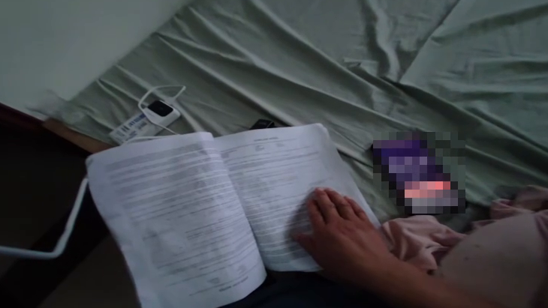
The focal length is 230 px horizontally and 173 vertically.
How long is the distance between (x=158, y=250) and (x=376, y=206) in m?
0.321

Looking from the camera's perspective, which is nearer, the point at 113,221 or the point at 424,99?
the point at 113,221

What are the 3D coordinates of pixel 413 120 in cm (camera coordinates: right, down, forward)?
(24.2, -7.3, 42.2)

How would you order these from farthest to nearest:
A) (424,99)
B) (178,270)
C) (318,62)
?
(318,62), (424,99), (178,270)

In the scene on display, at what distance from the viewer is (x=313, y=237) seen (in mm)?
306

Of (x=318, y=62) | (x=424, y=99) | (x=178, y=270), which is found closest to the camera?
(x=178, y=270)

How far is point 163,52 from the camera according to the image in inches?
26.06

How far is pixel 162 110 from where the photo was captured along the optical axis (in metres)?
0.512

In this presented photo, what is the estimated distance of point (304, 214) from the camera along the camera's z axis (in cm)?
35.5

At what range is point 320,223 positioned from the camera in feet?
1.006

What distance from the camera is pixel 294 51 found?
57.2 centimetres

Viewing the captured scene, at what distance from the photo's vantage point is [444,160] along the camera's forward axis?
1.178ft

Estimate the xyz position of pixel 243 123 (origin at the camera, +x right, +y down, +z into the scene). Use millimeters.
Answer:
(-63, -77, 495)

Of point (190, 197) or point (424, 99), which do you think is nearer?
point (190, 197)

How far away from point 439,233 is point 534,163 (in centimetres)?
20.0

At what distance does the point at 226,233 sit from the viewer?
0.300m

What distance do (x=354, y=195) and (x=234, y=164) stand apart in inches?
7.89

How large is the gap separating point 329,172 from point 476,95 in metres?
0.309

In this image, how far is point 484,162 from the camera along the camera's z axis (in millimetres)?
351

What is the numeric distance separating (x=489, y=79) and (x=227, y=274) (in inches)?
23.48

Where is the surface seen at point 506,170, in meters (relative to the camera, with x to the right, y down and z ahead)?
(0.342, 0.033, 0.345)

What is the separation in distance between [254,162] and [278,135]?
0.078 m

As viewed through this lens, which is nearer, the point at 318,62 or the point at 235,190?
the point at 235,190
